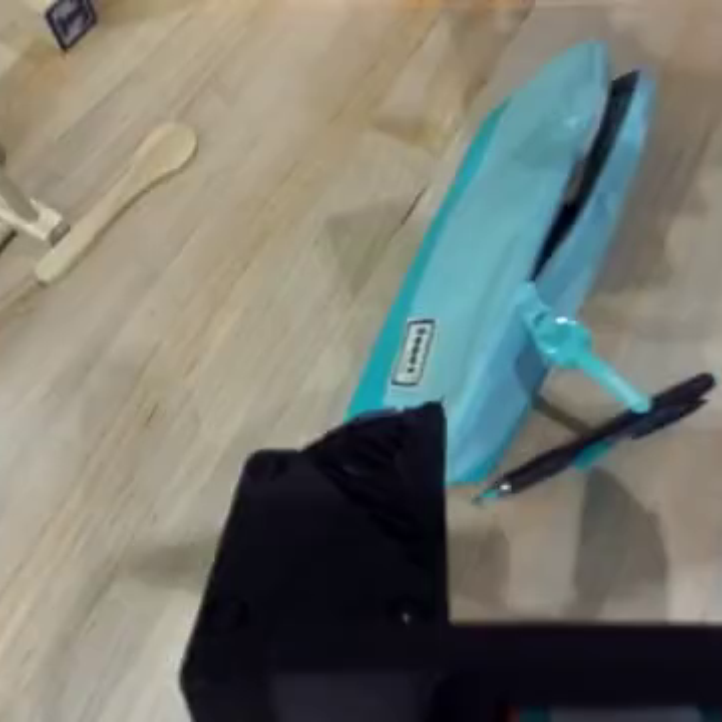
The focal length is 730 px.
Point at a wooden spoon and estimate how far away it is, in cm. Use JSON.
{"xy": [167, 149], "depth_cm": 39.2}
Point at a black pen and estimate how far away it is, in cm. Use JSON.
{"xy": [680, 400], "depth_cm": 38.3}
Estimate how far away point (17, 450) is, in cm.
34.0
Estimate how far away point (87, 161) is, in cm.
38.8
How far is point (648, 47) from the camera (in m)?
0.46
